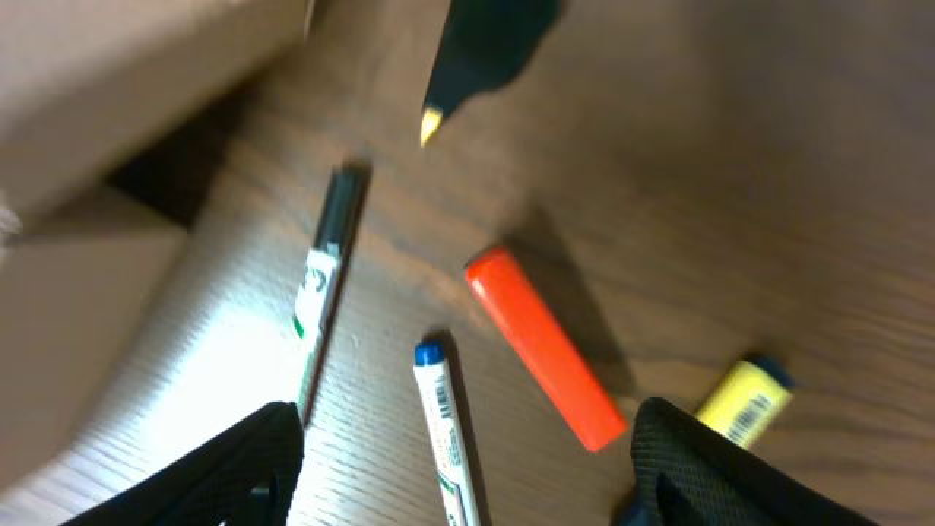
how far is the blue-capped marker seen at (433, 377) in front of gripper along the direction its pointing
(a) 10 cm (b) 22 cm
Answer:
(a) 10 cm
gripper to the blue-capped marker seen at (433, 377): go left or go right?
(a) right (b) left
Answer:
(b) left
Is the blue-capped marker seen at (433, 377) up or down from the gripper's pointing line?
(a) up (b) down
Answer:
(b) down
